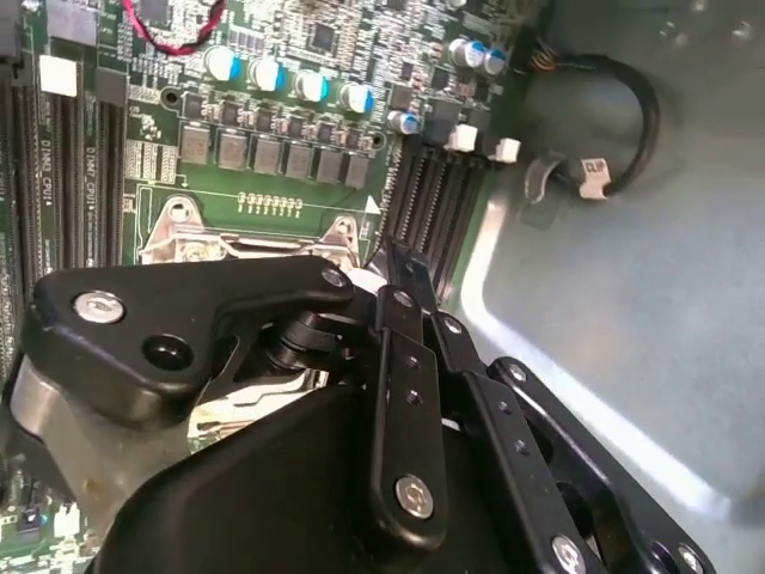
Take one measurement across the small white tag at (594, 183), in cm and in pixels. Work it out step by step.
True span ≈ 1.3 cm
Opposite edges: (594, 158), (594, 199)
Span in pixels = 199 - 158 = 41 px
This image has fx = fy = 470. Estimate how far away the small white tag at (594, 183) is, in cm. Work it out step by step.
Distance from the camera = focal length * true span / span in pixels = 470 * 1.3 / 41 = 14.9 cm
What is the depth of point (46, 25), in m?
0.110
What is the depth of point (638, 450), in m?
0.144
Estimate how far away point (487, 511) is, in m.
0.075
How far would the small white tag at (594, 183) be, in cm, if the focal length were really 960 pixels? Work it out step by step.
Distance from the camera = focal length * true span / span in pixels = 960 * 1.3 / 41 = 30.4 cm
